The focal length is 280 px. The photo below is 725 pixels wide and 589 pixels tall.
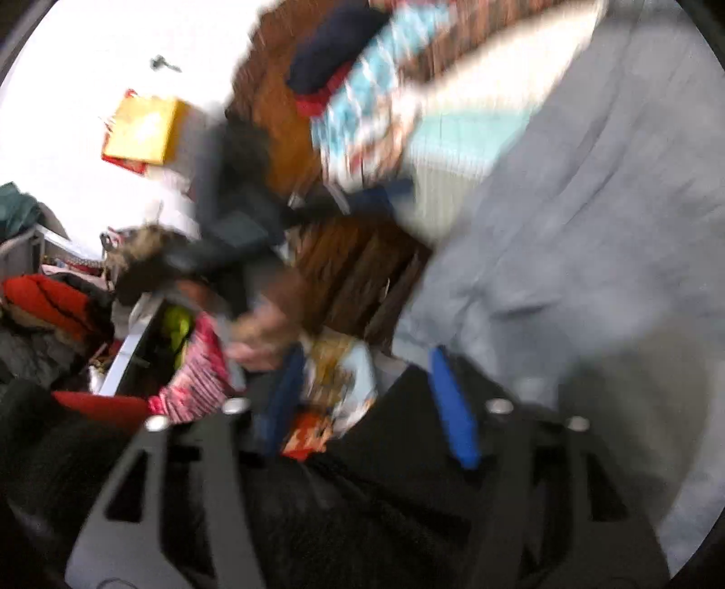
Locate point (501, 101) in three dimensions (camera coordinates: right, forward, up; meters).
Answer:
(0.161, 0.249, 0.226)

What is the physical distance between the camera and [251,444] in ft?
0.21

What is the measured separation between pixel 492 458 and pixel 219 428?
7.8cm

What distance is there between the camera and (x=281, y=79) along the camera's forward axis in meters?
0.86

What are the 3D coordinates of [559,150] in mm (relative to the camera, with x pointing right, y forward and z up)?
(150, 158, 109)

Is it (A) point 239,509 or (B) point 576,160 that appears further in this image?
(B) point 576,160

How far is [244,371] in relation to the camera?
7.67 inches

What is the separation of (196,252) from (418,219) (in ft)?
0.82

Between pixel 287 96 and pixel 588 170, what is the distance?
1.16 m

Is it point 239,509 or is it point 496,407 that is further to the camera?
point 496,407

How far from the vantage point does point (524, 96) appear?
0.713 feet

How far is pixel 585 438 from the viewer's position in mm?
56

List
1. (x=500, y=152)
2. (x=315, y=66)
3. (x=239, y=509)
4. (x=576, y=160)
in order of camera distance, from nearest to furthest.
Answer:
(x=239, y=509) < (x=576, y=160) < (x=500, y=152) < (x=315, y=66)

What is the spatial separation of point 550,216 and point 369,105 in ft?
2.40

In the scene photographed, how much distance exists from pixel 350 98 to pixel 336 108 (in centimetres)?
5.5

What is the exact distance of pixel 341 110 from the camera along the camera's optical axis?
703 millimetres

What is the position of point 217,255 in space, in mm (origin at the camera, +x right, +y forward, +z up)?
(-105, 177, 25)

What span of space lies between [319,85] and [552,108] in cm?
85.5

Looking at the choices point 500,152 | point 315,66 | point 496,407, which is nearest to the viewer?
point 496,407

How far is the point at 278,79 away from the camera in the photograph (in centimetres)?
86.4

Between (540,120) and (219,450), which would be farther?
(540,120)

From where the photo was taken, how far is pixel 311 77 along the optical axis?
0.73 meters

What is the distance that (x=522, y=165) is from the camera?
0.606 feet
